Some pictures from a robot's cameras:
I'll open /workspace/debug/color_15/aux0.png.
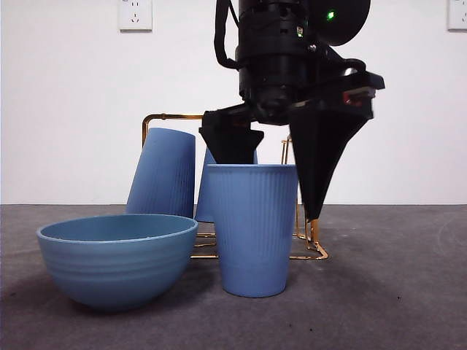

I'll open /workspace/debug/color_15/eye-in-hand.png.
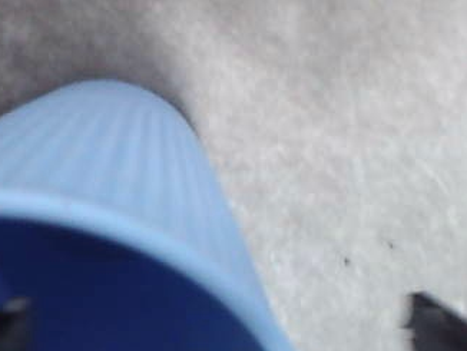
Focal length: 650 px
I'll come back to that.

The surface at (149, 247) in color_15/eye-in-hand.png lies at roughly 79 millimeters from the camera.
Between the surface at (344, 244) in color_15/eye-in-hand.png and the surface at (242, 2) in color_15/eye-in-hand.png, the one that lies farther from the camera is the surface at (344, 244) in color_15/eye-in-hand.png.
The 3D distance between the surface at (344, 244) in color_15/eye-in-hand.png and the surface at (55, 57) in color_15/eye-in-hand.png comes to 100 millimeters.
